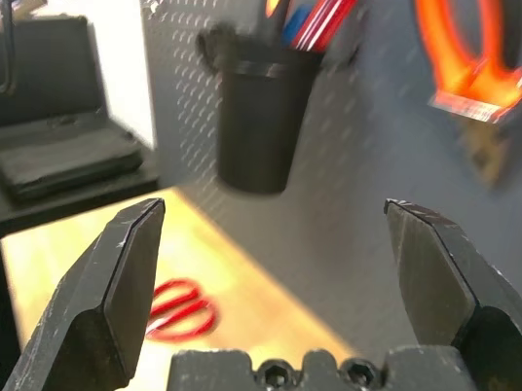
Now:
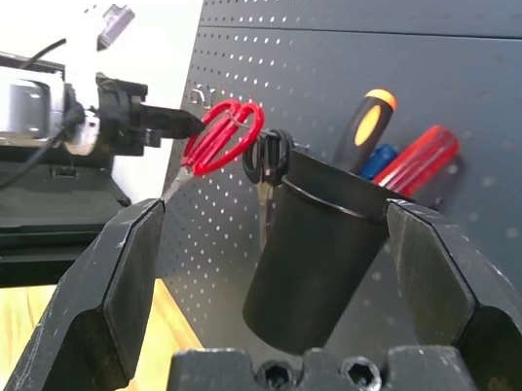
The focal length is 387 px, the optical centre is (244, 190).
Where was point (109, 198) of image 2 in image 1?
[113, 134]
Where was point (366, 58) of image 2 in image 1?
out of view
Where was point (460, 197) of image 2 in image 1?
[368, 38]
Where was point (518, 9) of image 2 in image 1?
out of view
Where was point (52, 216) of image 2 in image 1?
[64, 162]
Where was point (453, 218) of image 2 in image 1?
[366, 57]
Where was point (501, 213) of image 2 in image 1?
[397, 41]
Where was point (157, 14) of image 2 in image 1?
out of view
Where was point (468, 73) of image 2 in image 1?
out of view
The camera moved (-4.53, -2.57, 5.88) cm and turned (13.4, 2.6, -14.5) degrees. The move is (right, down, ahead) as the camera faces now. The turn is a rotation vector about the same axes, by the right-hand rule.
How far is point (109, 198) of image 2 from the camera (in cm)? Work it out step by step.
In image 1: (113, 134)
Lens distortion: small
Without the rotation = (113, 134) rotated by (-13.4, -2.6, 14.5) degrees = (102, 191)
Parallax in x = 102 - 109 = -7 px, too small to triangulate
Depth by eye: about 106.0 cm
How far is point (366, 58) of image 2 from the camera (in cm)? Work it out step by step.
In image 1: out of view, so can't triangulate
Depth by eye: about 33.2 cm
